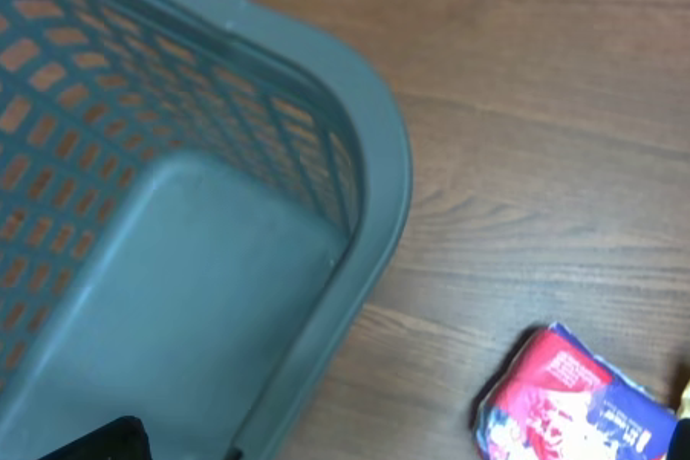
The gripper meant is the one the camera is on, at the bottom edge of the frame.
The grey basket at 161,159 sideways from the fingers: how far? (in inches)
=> Just about 8.6 in left.
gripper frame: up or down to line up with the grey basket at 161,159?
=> Move down.
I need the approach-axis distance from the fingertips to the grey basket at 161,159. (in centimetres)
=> Roughly 38.2 cm ahead of the tips.
